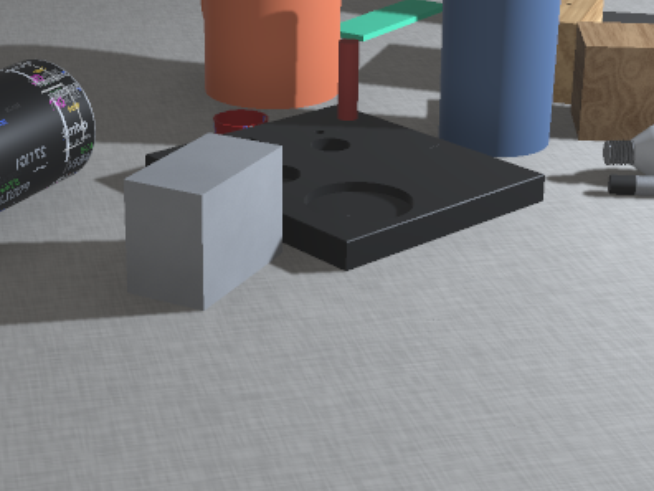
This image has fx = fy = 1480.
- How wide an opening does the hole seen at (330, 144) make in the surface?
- 2.2cm
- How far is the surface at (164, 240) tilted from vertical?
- 0 deg
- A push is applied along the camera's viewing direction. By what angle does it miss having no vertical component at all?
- 23 deg
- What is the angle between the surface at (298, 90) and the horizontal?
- 90 deg
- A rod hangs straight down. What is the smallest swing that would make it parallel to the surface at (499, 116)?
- 1 deg
